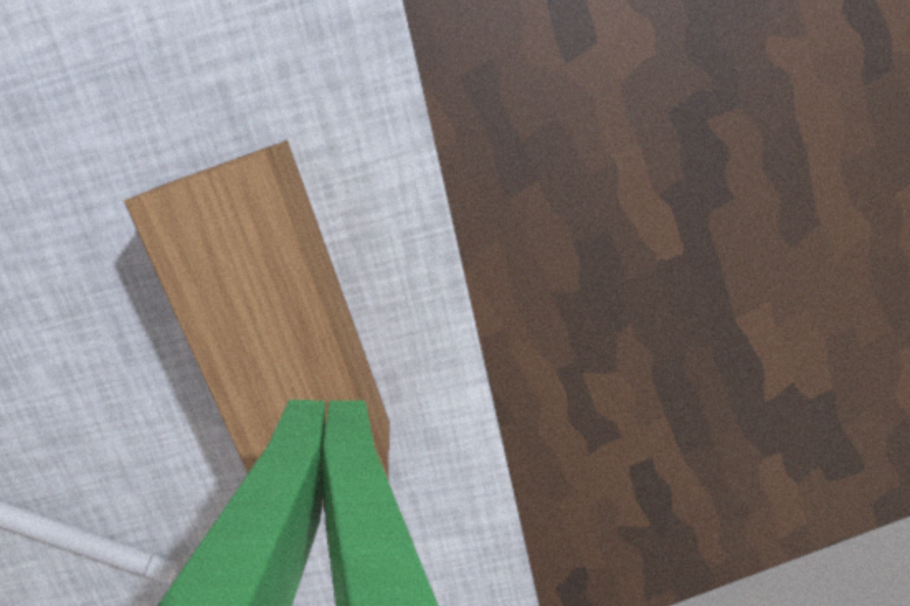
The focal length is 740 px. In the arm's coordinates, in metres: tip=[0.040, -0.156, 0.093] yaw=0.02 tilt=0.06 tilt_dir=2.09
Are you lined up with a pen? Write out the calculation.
Pen: at (42, 527)
Spot straight below the gripper: (352, 313)
Offset right in the image ≈ -0.126 m
Offset up in the image ≈ -0.091 m
Image right, in the arm's axes = (cos(yaw), sin(yaw)) = (cos(0.02), sin(0.02)) = (1.000, 0.020)
Image up, in the arm's axes = (-sin(yaw), cos(yaw)) = (-0.020, 1.000)
Move = offset right × image right + offset up × image up = -0.126 × (1.000, 0.020) + (-0.091) × (-0.020, 1.000) = (-0.124, -0.094) m
Target = tip + move = (0.040, -0.156) + (-0.124, -0.094) = (-0.084, -0.250) m
Length of the move = √((-0.124)² + (-0.094)²) = 0.156 m
Lined up (within 0.02 m)? 0.156 ≥ 0.02, so no
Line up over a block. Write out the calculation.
Block: at (256, 294)
Spot straight below the gripper: (352, 313)
Offset right in the image ≈ -0.026 m
Offset up in the image ≈ 0.020 m
Image right, in the arm's axes = (cos(yaw), sin(yaw)) = (cos(0.02), sin(0.02)) = (1.000, 0.020)
Image up, in the arm's axes = (-sin(yaw), cos(yaw)) = (-0.020, 1.000)
Move = offset right × image right + offset up × image up = -0.026 × (1.000, 0.020) + 0.020 × (-0.020, 1.000) = (-0.026, 0.019) m
Target = tip + move = (0.040, -0.156) + (-0.026, 0.019) = (0.014, -0.137) m
Length of the move = √((-0.026)² + 0.019²) = 0.032 m
Lined up before moving (within 0.02 m)? 0.032 ≥ 0.02, so no
